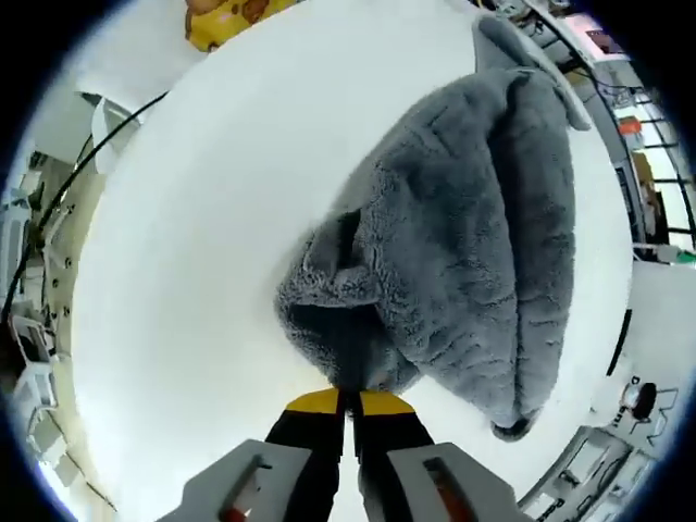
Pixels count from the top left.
Query: Tell me the distance from the viewpoint to point (330, 152). [inches] Number only.
Result: 5.5
Query: Let me know whether point (226, 436) is farther from the camera than 10 in.
Result: No.
Query: Check whether the distance from the camera to point (218, 128) exceeds 3 in.
Result: Yes.
Query: Tell me the distance from the viewpoint to point (206, 283). [inches] Number only.
Result: 5.2
Query: If I'm looking through this camera, how far away is point (309, 375) in inches? Number only.
Result: 6.0
